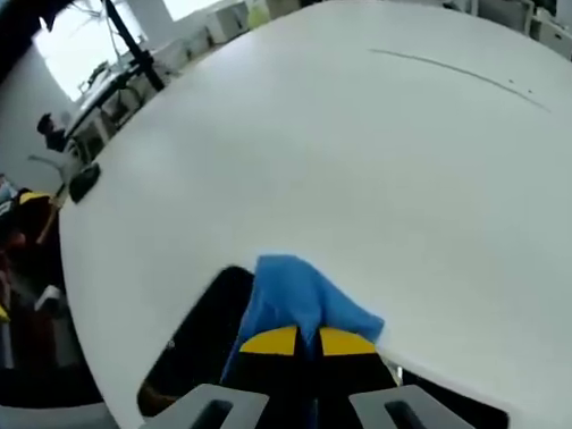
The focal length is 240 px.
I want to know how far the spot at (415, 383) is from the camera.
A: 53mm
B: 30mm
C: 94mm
C
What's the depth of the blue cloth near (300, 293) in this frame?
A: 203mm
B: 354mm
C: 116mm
C
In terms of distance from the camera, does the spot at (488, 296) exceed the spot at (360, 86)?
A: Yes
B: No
B
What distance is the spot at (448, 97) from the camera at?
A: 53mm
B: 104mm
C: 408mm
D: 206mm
D
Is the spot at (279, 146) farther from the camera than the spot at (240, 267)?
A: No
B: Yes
B
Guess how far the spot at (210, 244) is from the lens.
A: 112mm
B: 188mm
B
